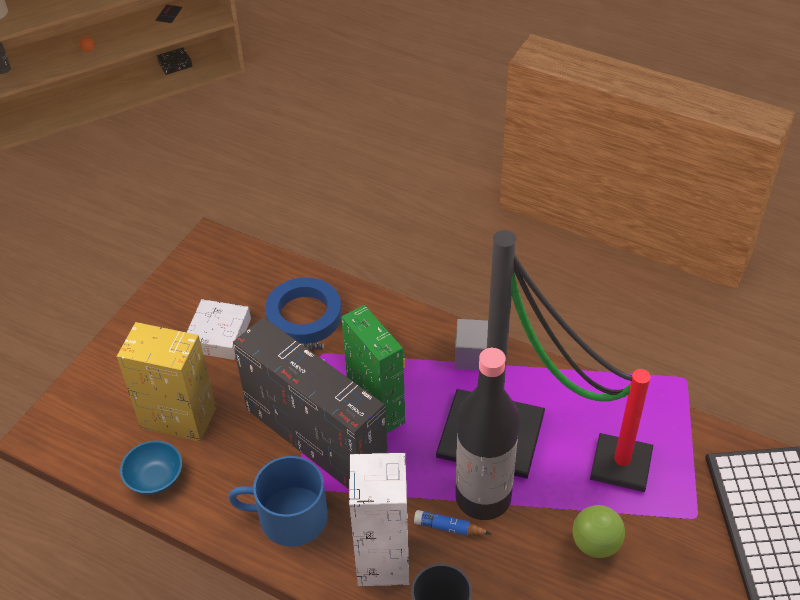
Operator: Looking at this photo, what's the depth of the surface at (241, 593) in cm? No need to be exact. Reply in plain English.
Robot: Looks like 240 centimetres.
Operator: Looking at this photo, what's the depth of the box located at (308, 400) in cm? No need to be exact. Reply in plain English.
Robot: Looks like 147 centimetres.
Operator: Looking at this photo, what's the depth of the mug located at (287, 496) in cm? No need to be exact. Reply in plain English.
Robot: Looks like 155 centimetres.
Operator: Looking at this photo, what's the depth of the block located at (470, 343) in cm? No need to be exact. Reply in plain English.
Robot: Looks like 165 centimetres.
